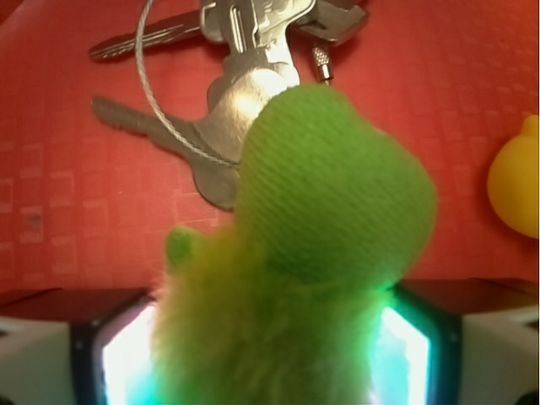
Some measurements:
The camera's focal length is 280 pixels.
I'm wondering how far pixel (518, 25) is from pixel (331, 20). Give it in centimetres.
approx. 8.4 centimetres
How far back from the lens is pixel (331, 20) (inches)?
approx. 3.0 inches
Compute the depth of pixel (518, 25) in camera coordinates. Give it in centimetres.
approx. 9.1 centimetres
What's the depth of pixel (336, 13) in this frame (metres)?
approx. 0.077 metres
